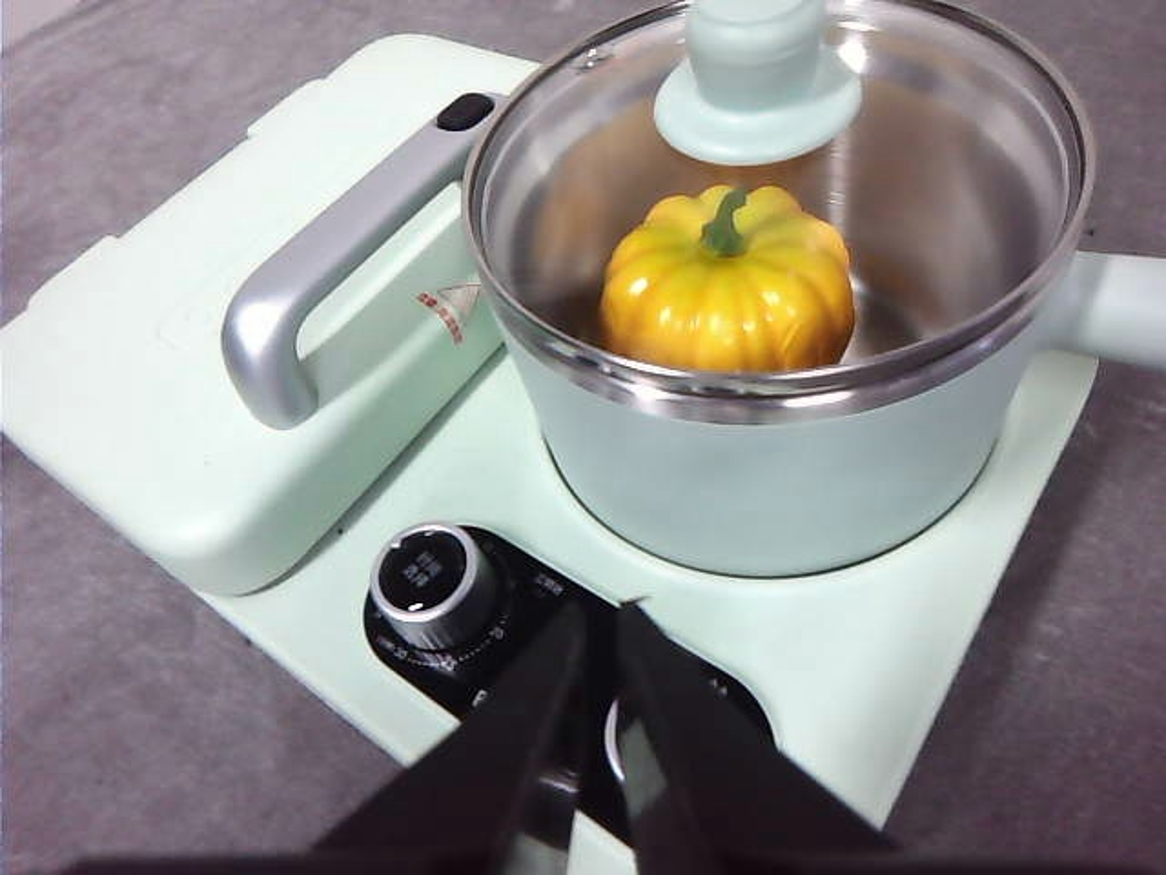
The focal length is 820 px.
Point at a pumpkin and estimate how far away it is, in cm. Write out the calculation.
Position in the image: (729, 281)
Endpoints: (603, 278), (849, 278)
Span in the image = 849 - 603 = 246 px
Real span: about 7.5 cm
Depth = focal length * real span / span in the image = 820 * 7.5 / 246 = 25.0 cm
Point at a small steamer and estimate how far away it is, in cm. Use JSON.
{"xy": [766, 474], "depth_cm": 19.7}
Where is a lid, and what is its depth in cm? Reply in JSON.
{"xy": [784, 110], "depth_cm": 19.1}
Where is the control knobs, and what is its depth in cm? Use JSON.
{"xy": [434, 584], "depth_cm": 23.5}
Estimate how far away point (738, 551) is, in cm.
23.1
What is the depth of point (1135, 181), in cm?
38.3
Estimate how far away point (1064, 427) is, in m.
0.255
